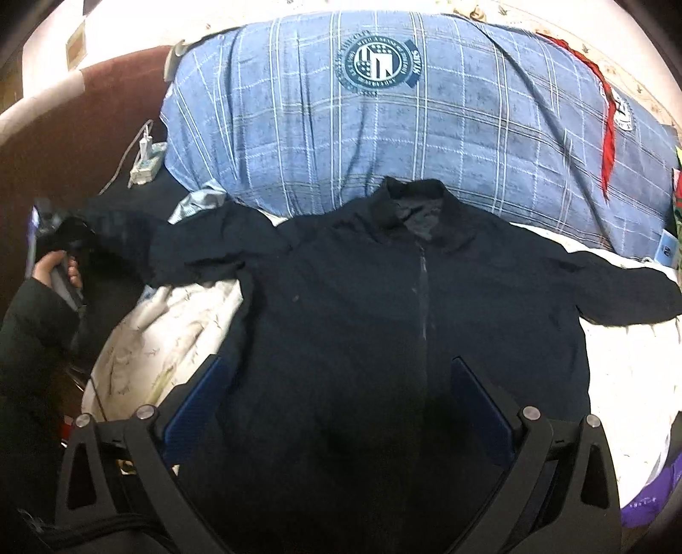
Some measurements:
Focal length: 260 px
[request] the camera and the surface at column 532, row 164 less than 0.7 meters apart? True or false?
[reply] true
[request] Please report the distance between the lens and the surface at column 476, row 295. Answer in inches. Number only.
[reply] 12.5
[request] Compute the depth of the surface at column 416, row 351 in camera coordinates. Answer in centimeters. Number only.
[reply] 27.2
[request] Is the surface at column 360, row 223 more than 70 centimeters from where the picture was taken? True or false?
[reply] false
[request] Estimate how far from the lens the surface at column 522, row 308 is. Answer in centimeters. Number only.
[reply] 28.8
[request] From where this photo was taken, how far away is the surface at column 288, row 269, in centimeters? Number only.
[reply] 36.2
